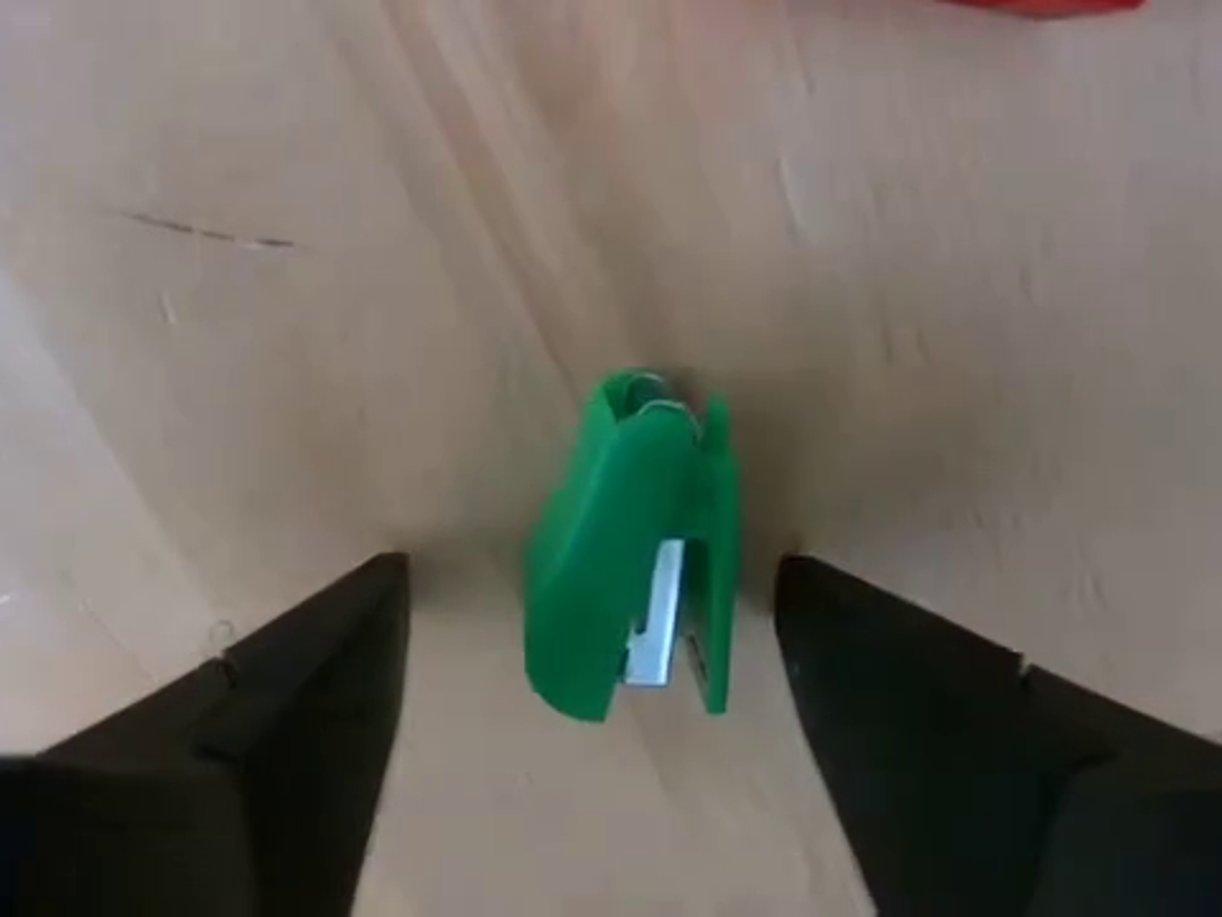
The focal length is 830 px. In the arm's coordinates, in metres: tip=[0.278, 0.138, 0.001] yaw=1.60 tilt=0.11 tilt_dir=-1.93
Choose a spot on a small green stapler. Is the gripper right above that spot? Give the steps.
Small green stapler: at (630, 548)
Going straight down, the gripper lands at: (606, 608)
Gap right in the image ≈ 0.002 m
Gap up in the image ≈ 0.014 m
Image right, in the arm's axes = (cos(yaw), sin(yaw)) = (cos(1.60), sin(1.60)) = (-0.029, 1.000)
Image up, in the arm's axes = (-sin(yaw), cos(yaw)) = (-1.000, -0.029)
Move = gap right × image right + gap up × image up = 0.002 × (-0.029, 1.000) + 0.014 × (-1.000, -0.029) = (-0.014, 0.002) m
Goal = tip + move = (0.278, 0.138) + (-0.014, 0.002) = (0.264, 0.140) m
Distance to move = √((-0.014)² + 0.002²) = 0.014 m
Lined up (within 0.02 m)? 0.014 < 0.02, so yes
